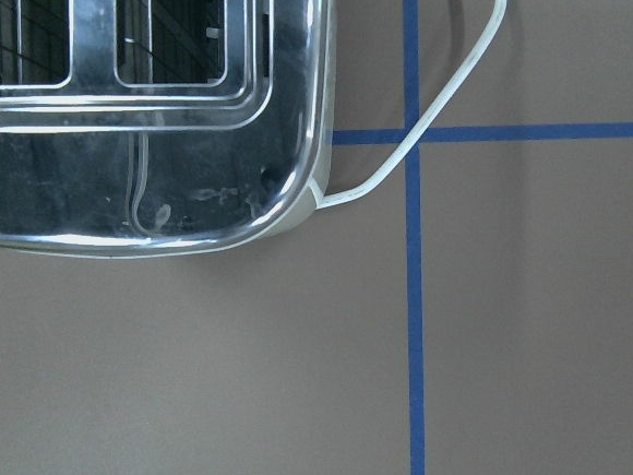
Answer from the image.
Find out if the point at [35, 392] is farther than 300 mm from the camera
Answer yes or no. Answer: Yes.
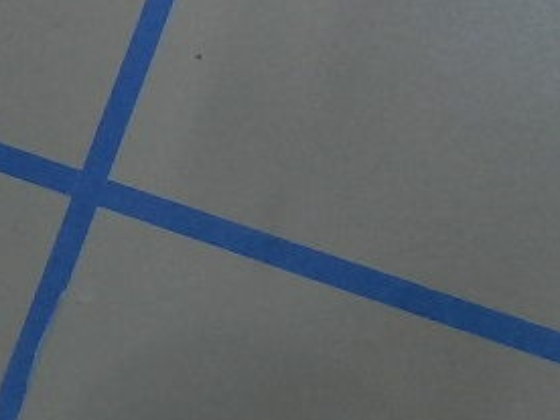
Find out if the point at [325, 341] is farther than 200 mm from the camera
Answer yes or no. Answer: Yes.
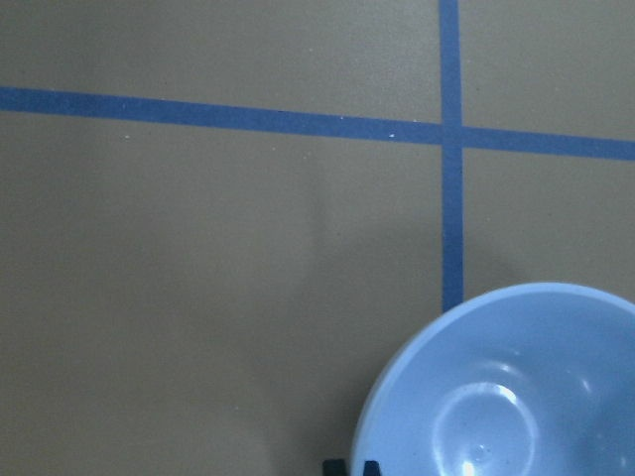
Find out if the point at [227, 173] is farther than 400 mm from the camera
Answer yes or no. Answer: No.
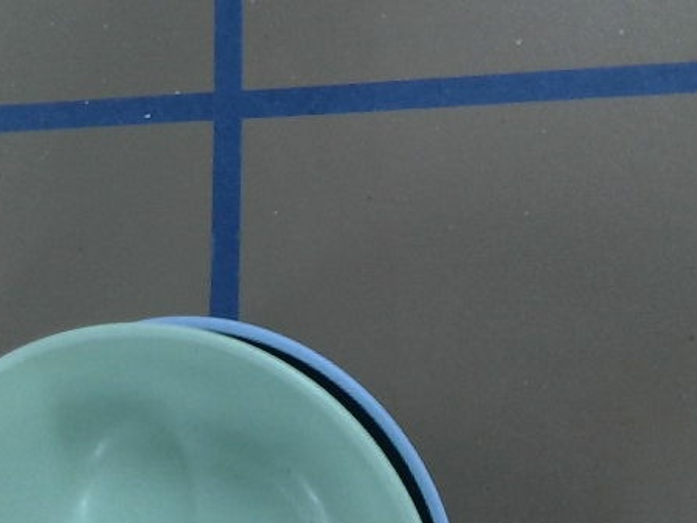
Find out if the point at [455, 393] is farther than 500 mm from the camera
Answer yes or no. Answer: No.
